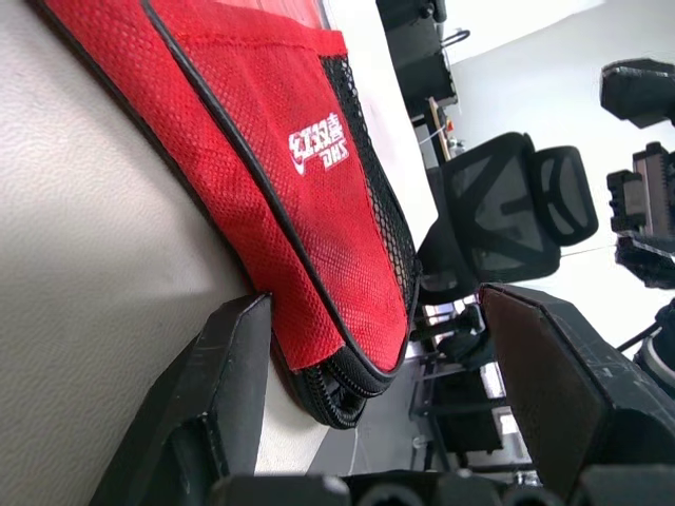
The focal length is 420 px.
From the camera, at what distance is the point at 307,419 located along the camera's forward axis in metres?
0.131

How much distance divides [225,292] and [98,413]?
0.041 m

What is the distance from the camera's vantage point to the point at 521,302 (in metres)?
0.085

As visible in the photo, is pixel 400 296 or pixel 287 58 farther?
pixel 400 296

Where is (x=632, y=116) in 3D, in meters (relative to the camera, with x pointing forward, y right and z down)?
(0.203, 0.145, -0.069)

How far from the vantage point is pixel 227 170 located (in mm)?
93

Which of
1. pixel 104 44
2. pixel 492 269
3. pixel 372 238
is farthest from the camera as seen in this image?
pixel 492 269

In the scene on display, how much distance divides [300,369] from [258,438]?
2.7 cm

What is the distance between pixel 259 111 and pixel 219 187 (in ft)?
0.075

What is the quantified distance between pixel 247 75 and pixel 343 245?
0.192ft

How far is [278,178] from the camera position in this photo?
10.3cm

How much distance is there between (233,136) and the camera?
9.2 centimetres

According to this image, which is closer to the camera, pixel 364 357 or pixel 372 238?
pixel 364 357

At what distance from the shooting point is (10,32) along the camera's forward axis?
7.0 centimetres

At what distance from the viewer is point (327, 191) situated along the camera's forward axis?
13.5 centimetres

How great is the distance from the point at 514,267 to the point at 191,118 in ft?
3.668

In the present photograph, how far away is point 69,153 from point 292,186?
50mm

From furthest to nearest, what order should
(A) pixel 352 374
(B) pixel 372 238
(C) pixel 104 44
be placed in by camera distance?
(B) pixel 372 238, (A) pixel 352 374, (C) pixel 104 44

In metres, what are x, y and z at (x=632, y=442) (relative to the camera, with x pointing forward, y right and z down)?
(0.060, 0.043, 0.027)

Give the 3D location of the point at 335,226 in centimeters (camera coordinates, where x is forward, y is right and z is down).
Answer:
(13.4, -0.1, -0.9)

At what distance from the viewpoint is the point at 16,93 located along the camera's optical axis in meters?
0.070

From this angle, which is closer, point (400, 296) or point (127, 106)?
point (127, 106)

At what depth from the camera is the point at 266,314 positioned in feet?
0.340
